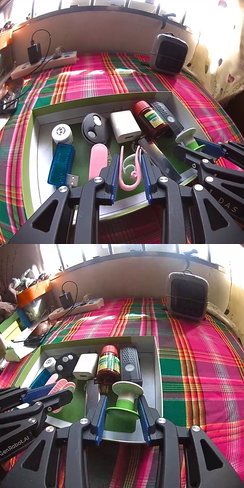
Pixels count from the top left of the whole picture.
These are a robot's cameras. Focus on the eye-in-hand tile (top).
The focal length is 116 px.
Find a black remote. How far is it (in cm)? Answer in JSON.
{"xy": [95, 128], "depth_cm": 13.9}
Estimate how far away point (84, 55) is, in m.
0.350
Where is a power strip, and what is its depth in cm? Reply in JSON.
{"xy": [43, 64], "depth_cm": 24.7}
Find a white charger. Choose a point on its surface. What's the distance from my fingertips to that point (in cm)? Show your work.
Where the fingertips would meet: pixel (128, 157), depth: about 13.1 cm
White charger: pixel (125, 126), depth: about 14.7 cm
Forward = object depth - fingertip depth = 14.7 - 13.1 = 1.6 cm
Right of the fingertips: about -0.5 cm
Down from the fingertips: about -3.7 cm
Total distance = sqrt(forward^2 + right^2 + down^2) = sqrt(1.6^2 + (-0.5)^2 + (-3.7)^2) = 4.1 cm
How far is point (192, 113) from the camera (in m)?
0.233
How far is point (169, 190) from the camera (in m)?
0.065
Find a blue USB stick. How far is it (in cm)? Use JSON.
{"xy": [62, 166], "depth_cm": 10.5}
